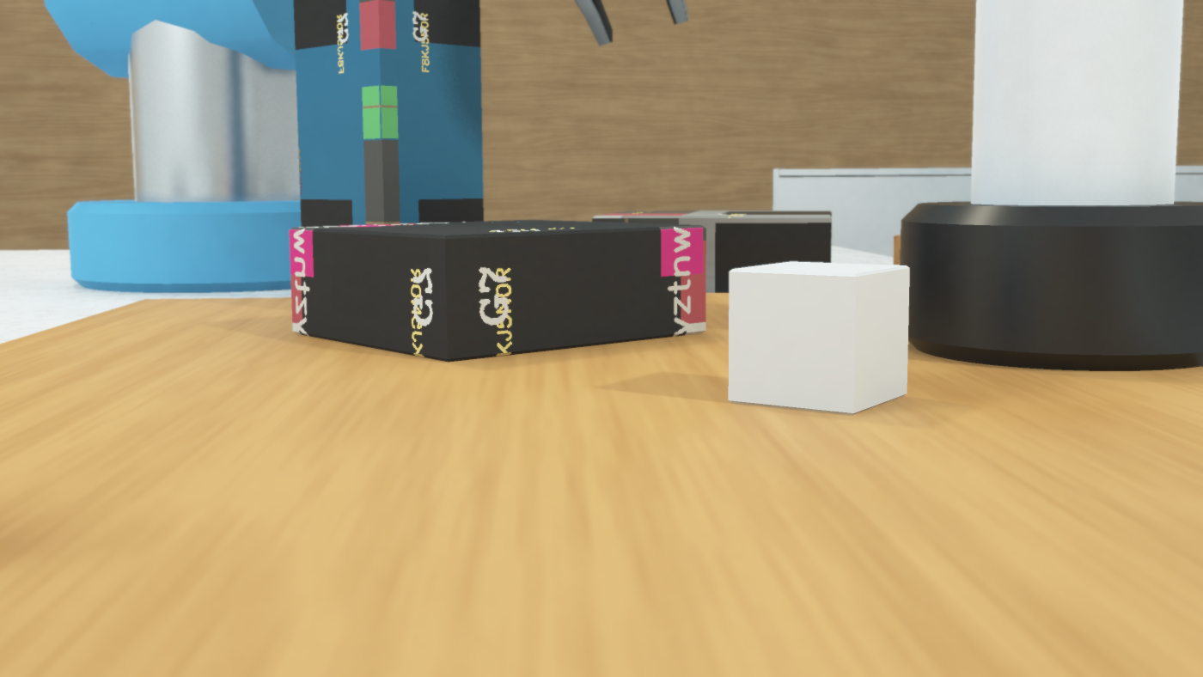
From the camera's point of view, is the box located at (497, 285) or pixel (136, 70) farther away? pixel (136, 70)
From the camera's point of view, is pixel (1169, 273) or the cube located at (818, 335) farther away? pixel (1169, 273)
From the camera's point of view, is pixel (980, 575) or pixel (314, 292) farther away? pixel (314, 292)
From the camera's point of view, is pixel (253, 277) or pixel (566, 30) farther away? pixel (566, 30)
depth of pixel (1127, 332)
Use centimetres. Just the number. 27.5
Kindly provide the distance between the box located at (497, 285) and the cube located at (818, 335). Use centimetres. Just the number. 9.8
